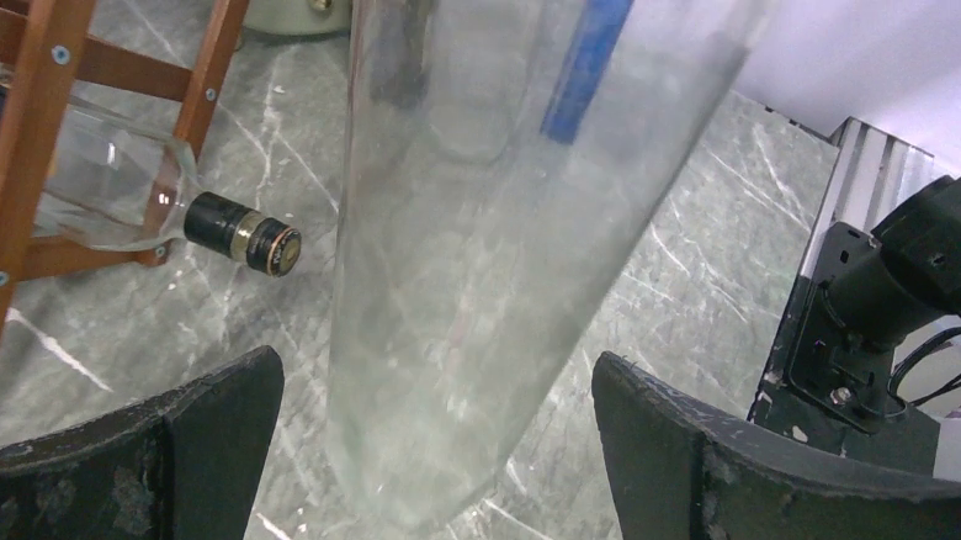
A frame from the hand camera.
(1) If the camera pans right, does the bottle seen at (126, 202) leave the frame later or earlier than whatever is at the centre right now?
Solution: earlier
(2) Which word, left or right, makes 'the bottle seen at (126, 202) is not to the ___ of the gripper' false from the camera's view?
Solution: left
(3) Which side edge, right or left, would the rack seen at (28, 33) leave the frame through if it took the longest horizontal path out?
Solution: right
